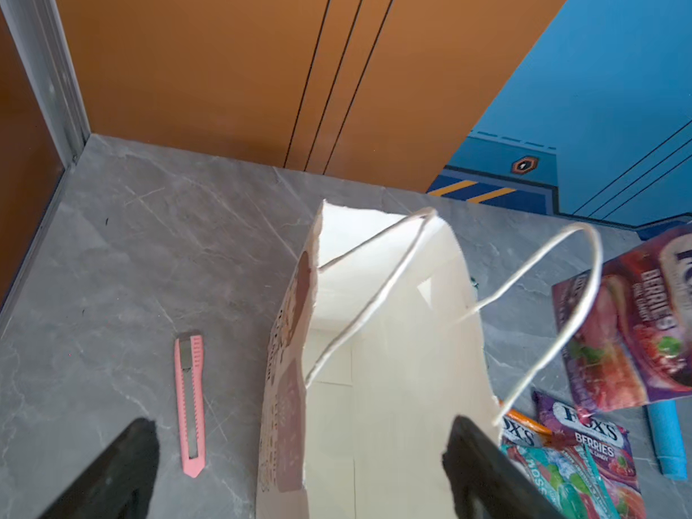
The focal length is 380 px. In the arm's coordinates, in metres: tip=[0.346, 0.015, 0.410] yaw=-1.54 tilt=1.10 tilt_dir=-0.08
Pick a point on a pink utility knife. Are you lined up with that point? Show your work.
Pink utility knife: pixel (190, 345)
Spot straight below the gripper: (214, 499)
Error right in the image ≈ -0.049 m
Error up in the image ≈ 0.148 m
Image right, in the arm's axes = (cos(yaw), sin(yaw)) = (cos(-1.54), sin(-1.54)) = (0.031, -1.000)
Image up, in the arm's axes = (-sin(yaw), cos(yaw)) = (1.000, 0.031)
Move = error right * image right + error up * image up = -0.049 * (0.031, -1.000) + 0.148 * (1.000, 0.031) = (0.146, 0.054) m
New position = tip + move = (0.346, 0.015) + (0.146, 0.054) = (0.492, 0.069) m
Distance to move = sqrt(0.146^2 + 0.054^2) = 0.156 m
Lined up (within 0.02 m)? 0.156 >= 0.02, so no
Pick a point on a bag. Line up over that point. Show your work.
Bag: pixel (393, 406)
Spot straight below the gripper: (214, 499)
Error right in the image ≈ 0.163 m
Error up in the image ≈ 0.070 m
Image right, in the arm's axes = (cos(yaw), sin(yaw)) = (cos(-1.54), sin(-1.54)) = (0.031, -1.000)
Image up, in the arm's axes = (-sin(yaw), cos(yaw)) = (1.000, 0.031)
Move = error right * image right + error up * image up = 0.163 * (0.031, -1.000) + 0.070 * (1.000, 0.031) = (0.075, -0.161) m
New position = tip + move = (0.346, 0.015) + (0.075, -0.161) = (0.421, -0.146) m
Distance to move = sqrt(0.075^2 + (-0.161)^2) = 0.178 m
Lined up to begin with (within 0.02 m)? 0.178 >= 0.02, so no
